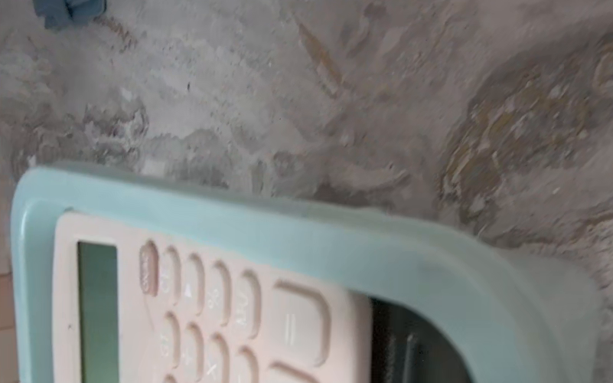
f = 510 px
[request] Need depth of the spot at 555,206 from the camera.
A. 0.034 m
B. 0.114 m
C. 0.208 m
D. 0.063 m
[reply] C
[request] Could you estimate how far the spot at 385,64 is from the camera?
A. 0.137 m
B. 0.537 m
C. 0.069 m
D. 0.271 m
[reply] D
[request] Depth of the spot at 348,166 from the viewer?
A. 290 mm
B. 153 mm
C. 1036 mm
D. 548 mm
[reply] A
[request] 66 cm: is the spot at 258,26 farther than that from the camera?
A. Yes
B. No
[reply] B
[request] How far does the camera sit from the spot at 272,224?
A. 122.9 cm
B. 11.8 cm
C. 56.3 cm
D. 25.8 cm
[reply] B
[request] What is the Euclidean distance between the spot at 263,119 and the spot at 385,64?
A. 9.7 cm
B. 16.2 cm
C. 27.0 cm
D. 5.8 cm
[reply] A
